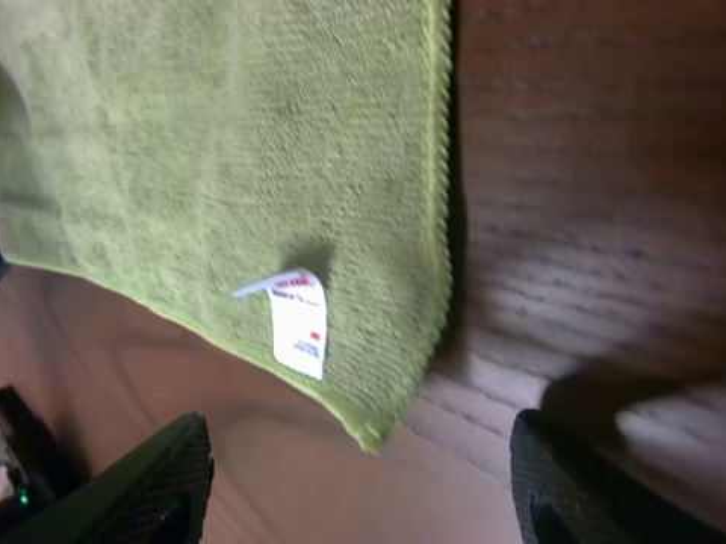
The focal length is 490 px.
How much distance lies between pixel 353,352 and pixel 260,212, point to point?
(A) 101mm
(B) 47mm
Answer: B
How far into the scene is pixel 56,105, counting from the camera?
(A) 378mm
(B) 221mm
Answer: B
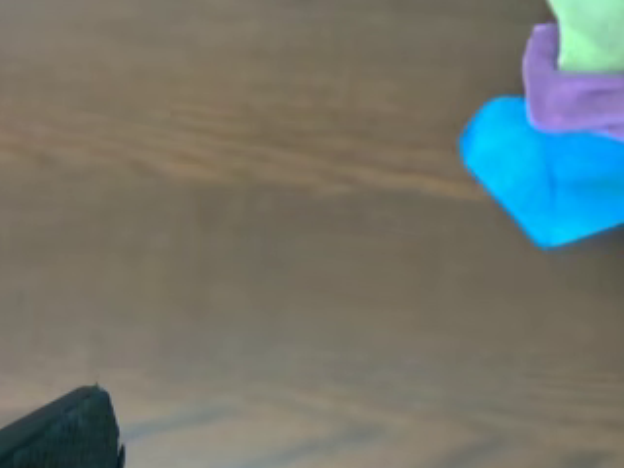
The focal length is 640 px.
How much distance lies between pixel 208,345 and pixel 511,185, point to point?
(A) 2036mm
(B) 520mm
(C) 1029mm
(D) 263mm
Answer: D
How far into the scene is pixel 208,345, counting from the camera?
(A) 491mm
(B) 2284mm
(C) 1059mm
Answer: A
